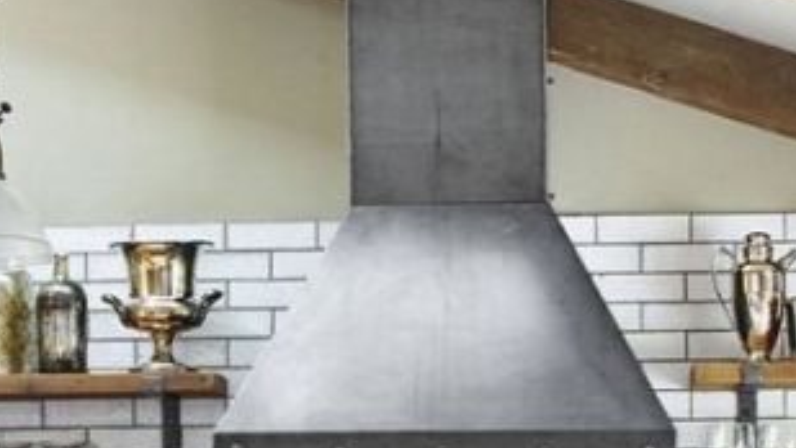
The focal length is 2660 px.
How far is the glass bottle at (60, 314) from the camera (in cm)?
640.6
